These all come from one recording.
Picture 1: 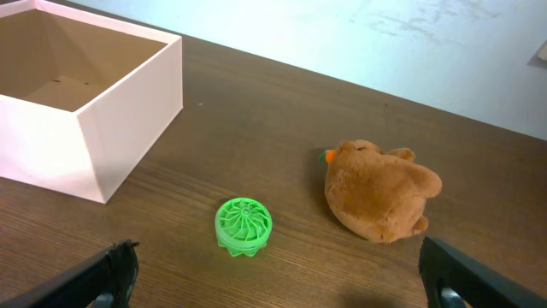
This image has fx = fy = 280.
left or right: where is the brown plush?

right

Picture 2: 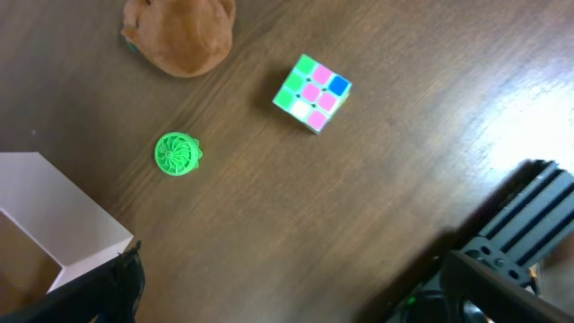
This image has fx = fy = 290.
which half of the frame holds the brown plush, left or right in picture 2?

left

